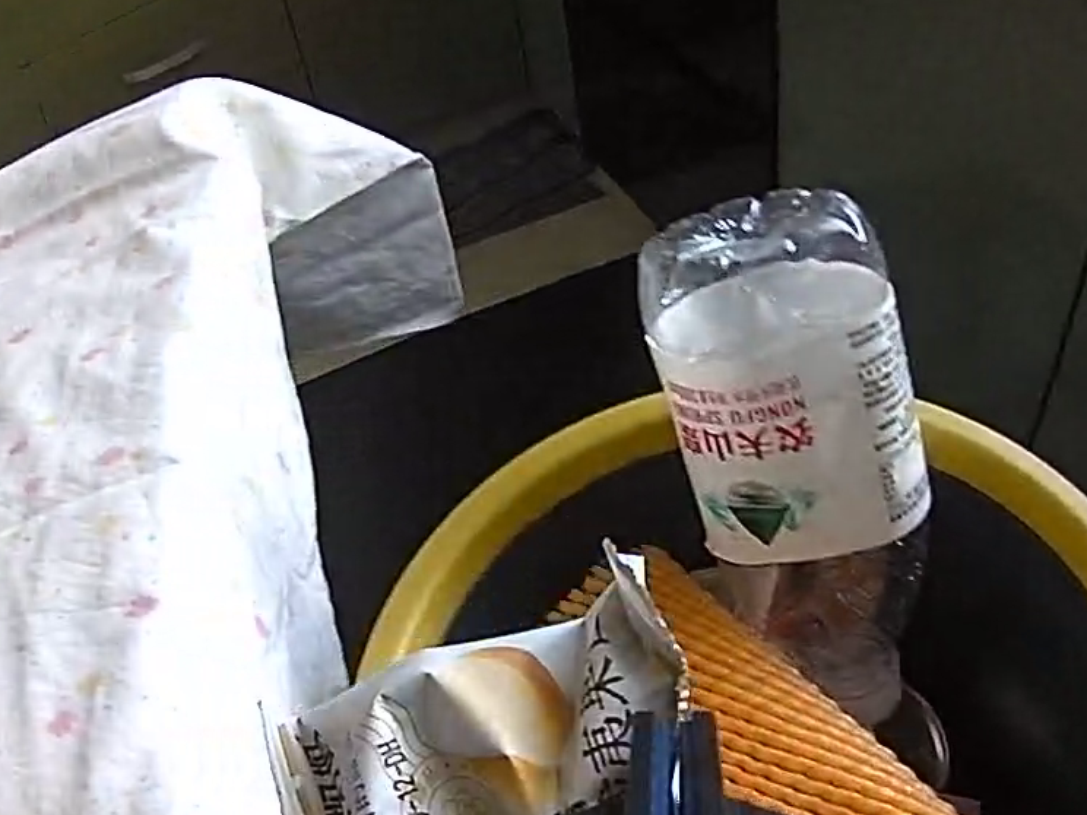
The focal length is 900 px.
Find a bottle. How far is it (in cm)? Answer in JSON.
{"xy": [769, 298], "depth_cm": 21.1}
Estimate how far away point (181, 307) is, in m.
0.269
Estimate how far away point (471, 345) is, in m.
1.281
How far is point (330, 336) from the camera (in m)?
0.509
